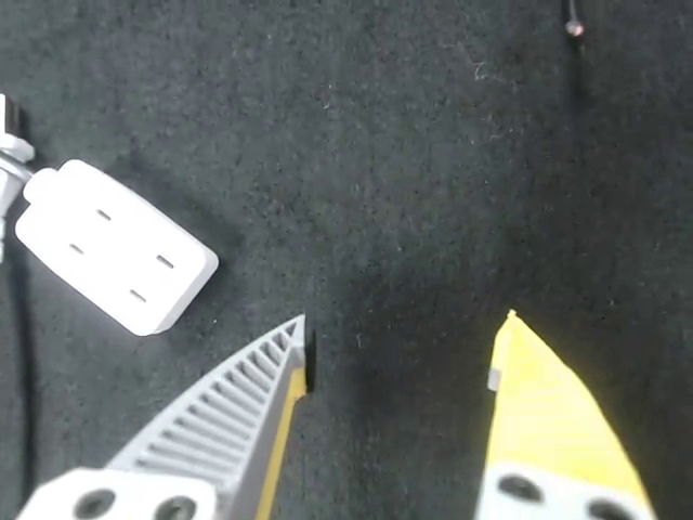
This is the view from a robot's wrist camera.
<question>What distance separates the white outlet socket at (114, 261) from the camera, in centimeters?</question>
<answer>13.9 cm</answer>
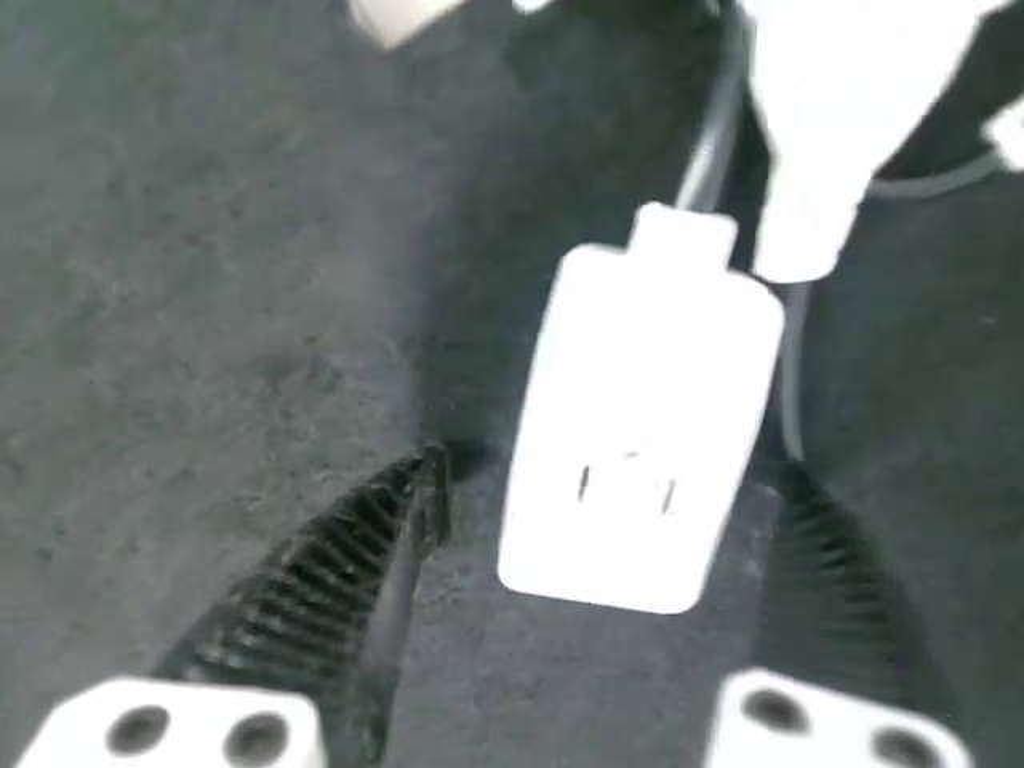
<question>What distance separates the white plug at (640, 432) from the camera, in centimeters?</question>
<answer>9.4 cm</answer>
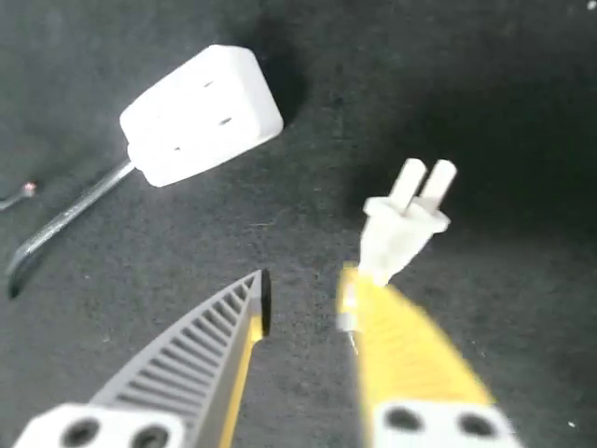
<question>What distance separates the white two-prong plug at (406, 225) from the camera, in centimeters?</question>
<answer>12.9 cm</answer>
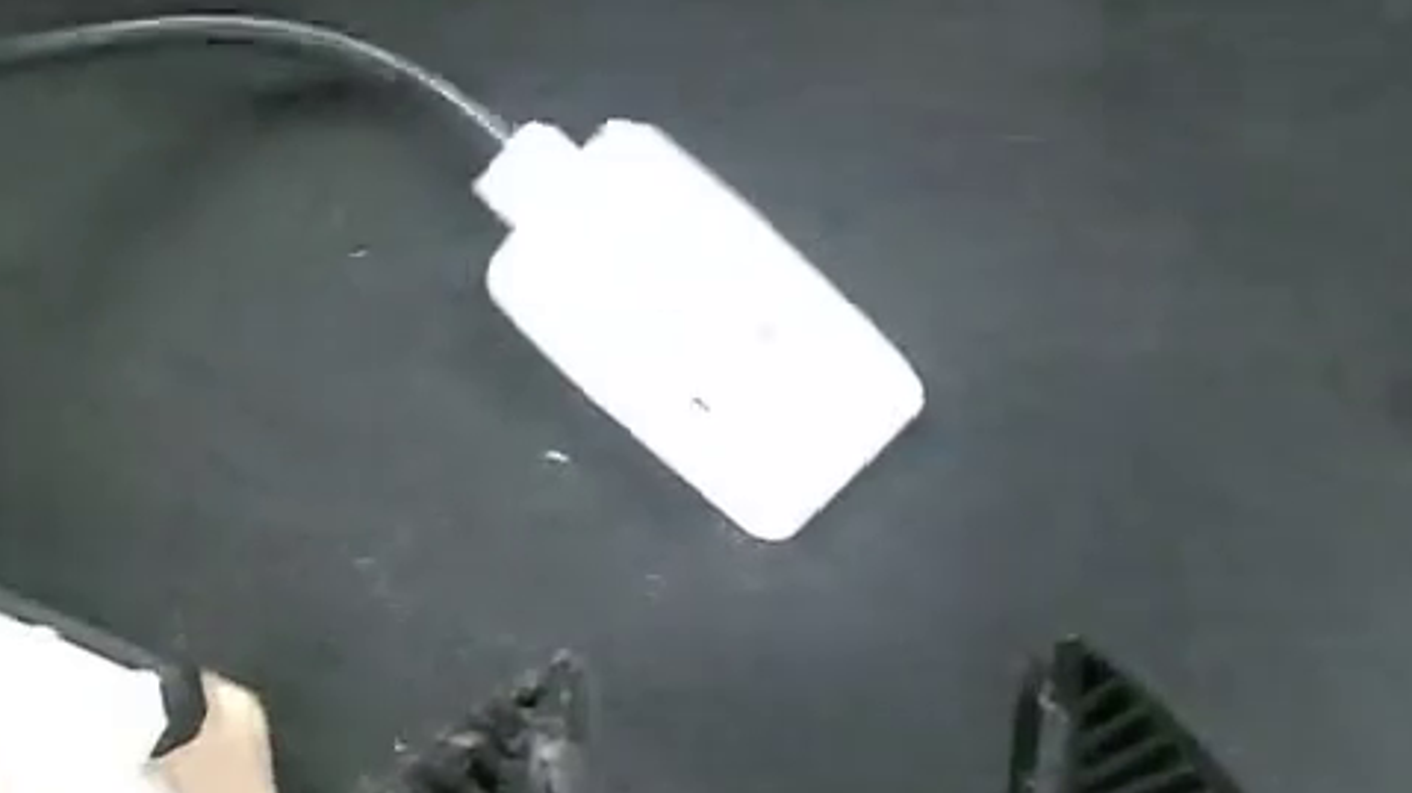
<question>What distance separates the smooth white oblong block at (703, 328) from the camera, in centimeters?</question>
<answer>18.2 cm</answer>
